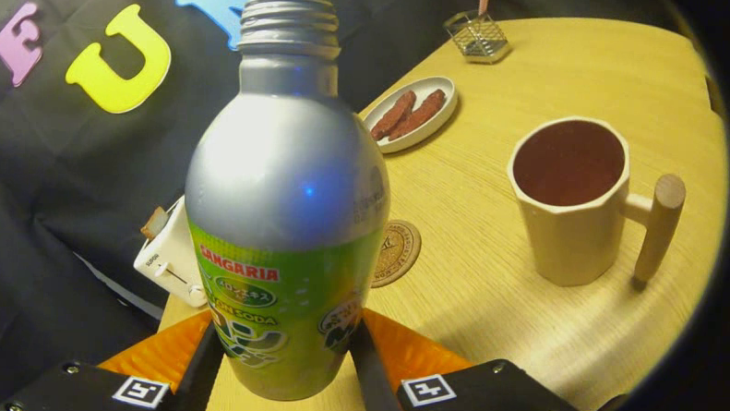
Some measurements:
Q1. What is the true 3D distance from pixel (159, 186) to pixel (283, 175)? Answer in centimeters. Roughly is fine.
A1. 82

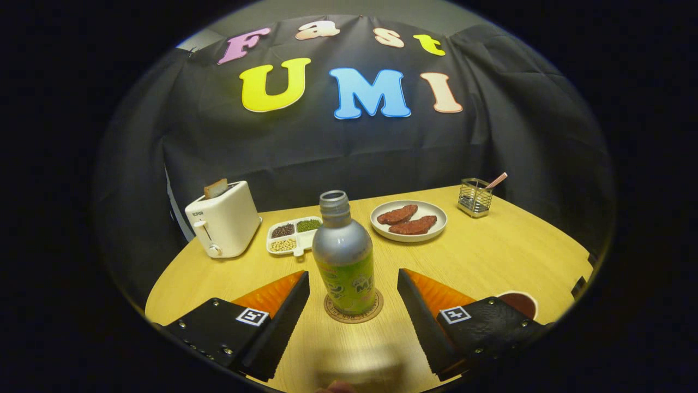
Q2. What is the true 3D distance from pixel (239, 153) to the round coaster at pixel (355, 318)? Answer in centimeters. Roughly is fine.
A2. 72

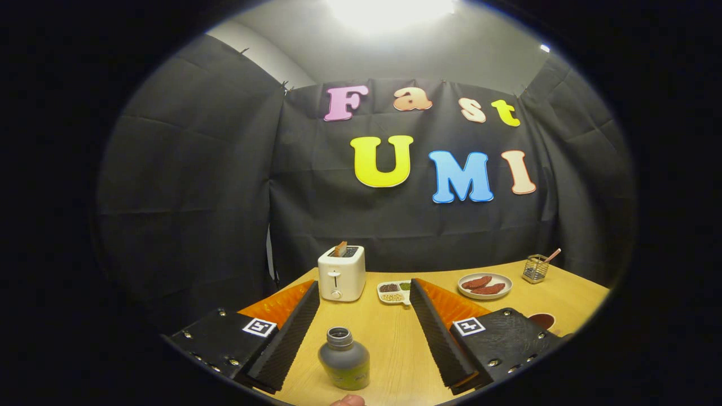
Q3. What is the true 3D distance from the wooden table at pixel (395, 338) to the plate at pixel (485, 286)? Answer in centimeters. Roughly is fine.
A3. 38

